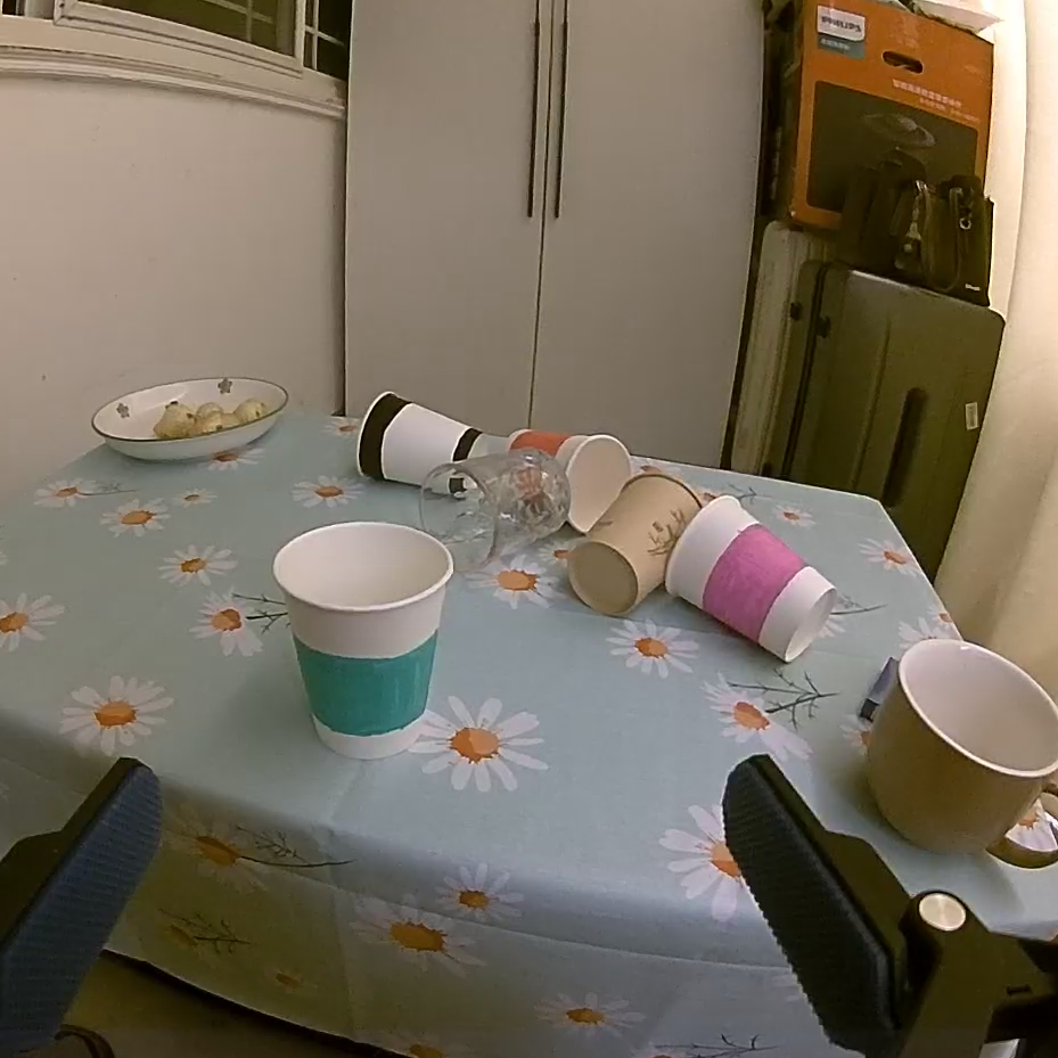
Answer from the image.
The side of the image the tan cup at column 620, row 565 must move toward to reach the teal-banded paper cup at column 367, row 585 is the left.
The side of the image the teal-banded paper cup at column 367, row 585 must move toward to reach the tan mug at column 987, row 792 is the right.
In this shot, the vertical image direction of the tan cup at column 620, row 565 with respect to the tan mug at column 987, row 792 is up.
the depth move for the tan cup at column 620, row 565 to reach the tan mug at column 987, row 792, relative to the camera, is closer
